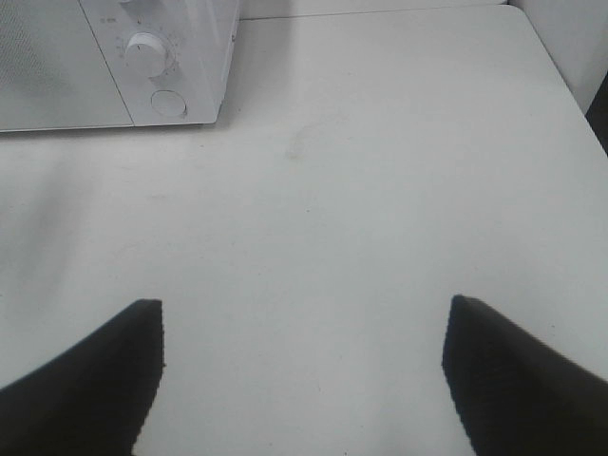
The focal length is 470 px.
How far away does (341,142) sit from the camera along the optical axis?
0.51 m

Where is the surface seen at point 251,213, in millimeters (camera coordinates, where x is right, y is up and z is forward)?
(-51, -3, 460)

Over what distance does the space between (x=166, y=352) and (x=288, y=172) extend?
0.21m

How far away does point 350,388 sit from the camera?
35.0 cm

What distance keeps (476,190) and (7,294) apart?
1.440ft

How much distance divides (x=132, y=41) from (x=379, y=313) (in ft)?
1.07

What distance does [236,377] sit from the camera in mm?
360

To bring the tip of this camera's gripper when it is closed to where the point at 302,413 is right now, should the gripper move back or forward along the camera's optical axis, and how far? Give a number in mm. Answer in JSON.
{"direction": "forward", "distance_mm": 221}

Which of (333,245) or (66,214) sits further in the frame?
(66,214)

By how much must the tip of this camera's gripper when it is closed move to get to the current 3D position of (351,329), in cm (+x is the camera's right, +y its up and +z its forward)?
(3.8, -6.4, 25.8)

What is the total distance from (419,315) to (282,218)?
155 millimetres

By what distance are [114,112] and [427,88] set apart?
0.35 meters

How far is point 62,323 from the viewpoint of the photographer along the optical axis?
1.311 ft

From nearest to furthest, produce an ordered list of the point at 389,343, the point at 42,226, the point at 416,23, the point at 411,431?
1. the point at 411,431
2. the point at 389,343
3. the point at 42,226
4. the point at 416,23

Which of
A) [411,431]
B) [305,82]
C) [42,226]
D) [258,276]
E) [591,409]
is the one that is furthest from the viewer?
[305,82]

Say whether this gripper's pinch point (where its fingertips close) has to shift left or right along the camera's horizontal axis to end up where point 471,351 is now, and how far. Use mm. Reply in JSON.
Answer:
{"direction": "right", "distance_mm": 36}

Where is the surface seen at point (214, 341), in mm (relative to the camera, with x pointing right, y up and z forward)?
(-72, -105, 380)

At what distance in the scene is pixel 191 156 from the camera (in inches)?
20.33

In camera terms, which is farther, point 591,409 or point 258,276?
point 258,276

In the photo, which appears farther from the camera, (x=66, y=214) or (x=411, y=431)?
(x=66, y=214)

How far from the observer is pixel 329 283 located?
406mm

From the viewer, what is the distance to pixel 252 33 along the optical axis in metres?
0.66

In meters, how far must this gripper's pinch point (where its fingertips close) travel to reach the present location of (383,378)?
0.26

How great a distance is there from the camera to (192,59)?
1.510ft

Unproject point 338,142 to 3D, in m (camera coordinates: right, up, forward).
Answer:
(0.038, 0.074, 0.515)

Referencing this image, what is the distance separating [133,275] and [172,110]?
0.607 ft

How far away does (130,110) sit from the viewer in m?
0.51
